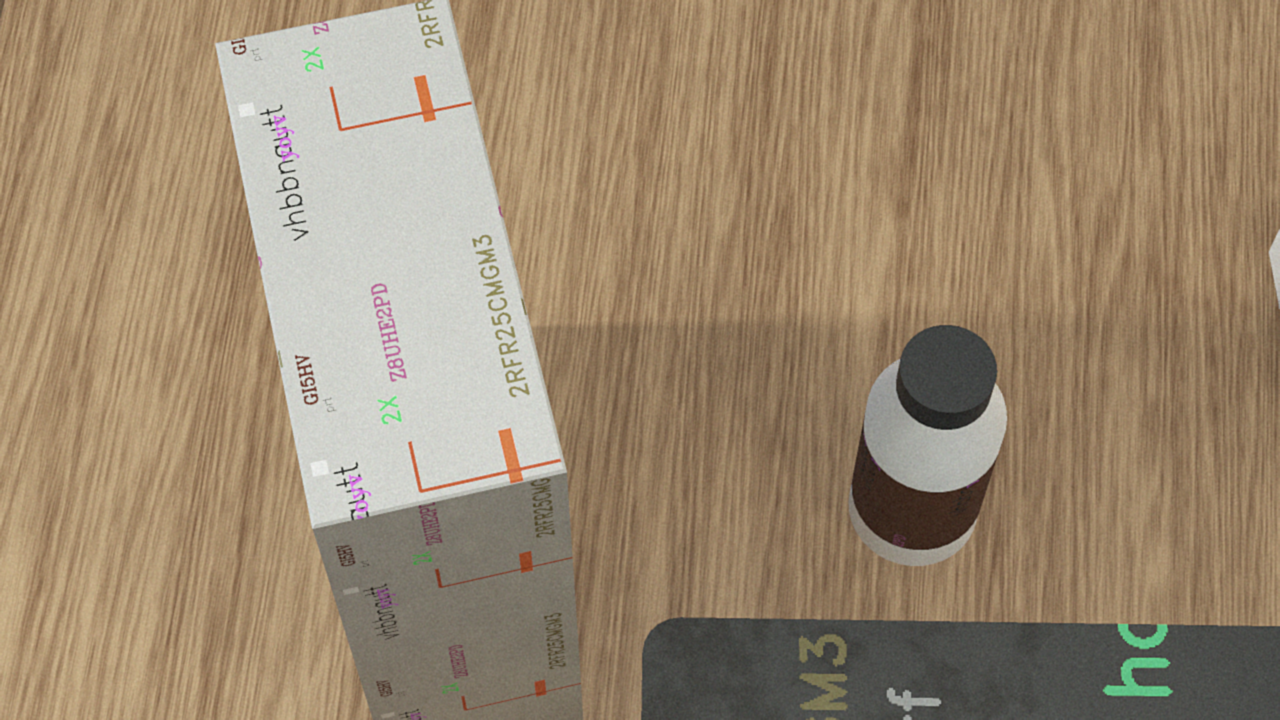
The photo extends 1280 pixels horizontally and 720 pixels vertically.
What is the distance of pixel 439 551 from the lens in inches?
26.48

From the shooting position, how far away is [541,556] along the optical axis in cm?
69.4

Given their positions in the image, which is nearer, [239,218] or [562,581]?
[562,581]

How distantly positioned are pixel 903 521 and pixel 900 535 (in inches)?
0.48

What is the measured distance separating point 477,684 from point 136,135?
10.95 inches

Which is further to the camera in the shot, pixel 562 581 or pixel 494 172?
pixel 494 172

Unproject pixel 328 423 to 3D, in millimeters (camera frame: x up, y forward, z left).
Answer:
(-17, 650, 81)

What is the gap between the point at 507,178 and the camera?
3.035 feet

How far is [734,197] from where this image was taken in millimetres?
922

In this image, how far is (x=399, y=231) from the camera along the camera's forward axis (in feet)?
2.215

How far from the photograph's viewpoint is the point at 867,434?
80.2 centimetres

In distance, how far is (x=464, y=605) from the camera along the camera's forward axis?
0.713m

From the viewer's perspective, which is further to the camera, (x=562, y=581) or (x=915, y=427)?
(x=915, y=427)

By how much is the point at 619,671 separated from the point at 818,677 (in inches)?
2.64

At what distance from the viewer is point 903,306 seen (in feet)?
2.959

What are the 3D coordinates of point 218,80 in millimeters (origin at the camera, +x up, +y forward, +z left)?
(105, 944, 159)

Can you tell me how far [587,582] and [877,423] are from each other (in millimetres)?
126
